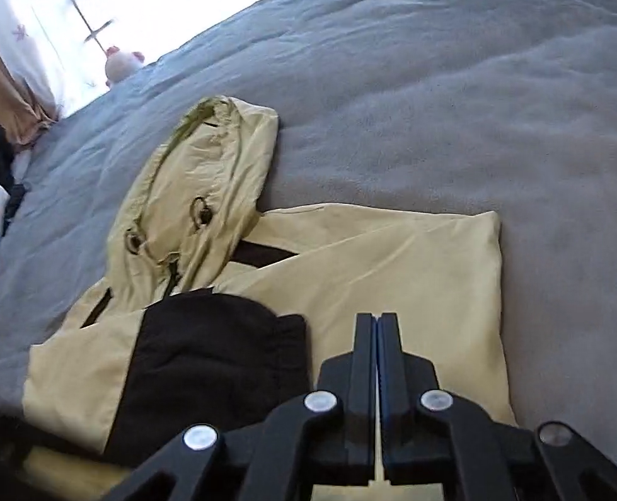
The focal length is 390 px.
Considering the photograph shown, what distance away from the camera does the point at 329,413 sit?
0.243 ft

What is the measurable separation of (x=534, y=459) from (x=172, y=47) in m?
1.376

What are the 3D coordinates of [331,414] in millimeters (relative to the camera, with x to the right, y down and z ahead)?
(4, 34, 74)

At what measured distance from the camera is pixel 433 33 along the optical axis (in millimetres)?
462

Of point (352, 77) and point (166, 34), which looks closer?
point (352, 77)

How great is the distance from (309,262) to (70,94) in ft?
4.498

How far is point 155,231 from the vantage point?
1.425ft

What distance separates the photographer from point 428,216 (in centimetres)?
30.8

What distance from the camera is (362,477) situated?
6.5 cm

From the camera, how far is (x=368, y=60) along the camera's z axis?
483 millimetres

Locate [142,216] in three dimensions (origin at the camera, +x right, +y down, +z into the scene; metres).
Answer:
(-0.210, -0.039, 0.453)

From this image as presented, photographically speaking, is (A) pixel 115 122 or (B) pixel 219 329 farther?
(A) pixel 115 122

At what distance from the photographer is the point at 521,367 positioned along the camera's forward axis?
0.209 meters

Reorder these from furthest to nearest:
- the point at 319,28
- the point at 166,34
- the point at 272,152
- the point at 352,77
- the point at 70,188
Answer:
the point at 166,34, the point at 70,188, the point at 319,28, the point at 352,77, the point at 272,152

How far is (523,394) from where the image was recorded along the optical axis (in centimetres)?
19.9

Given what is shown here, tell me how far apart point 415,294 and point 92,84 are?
1.429 meters

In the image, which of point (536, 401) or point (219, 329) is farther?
point (219, 329)

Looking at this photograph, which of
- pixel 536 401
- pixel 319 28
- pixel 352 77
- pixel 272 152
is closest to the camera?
pixel 536 401

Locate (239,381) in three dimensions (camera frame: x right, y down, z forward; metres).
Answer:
(-0.055, 0.100, 0.281)

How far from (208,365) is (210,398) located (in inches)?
1.07

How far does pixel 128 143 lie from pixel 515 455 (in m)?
0.767

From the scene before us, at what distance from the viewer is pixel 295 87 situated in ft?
1.698

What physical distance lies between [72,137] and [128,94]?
0.223 m
